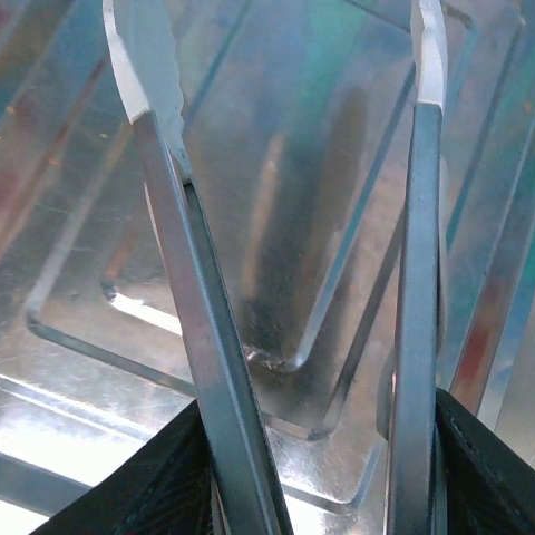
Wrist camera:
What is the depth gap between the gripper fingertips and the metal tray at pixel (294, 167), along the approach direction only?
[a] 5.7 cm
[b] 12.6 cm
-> b
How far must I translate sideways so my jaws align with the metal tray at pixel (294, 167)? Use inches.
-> 0.5 in to the left
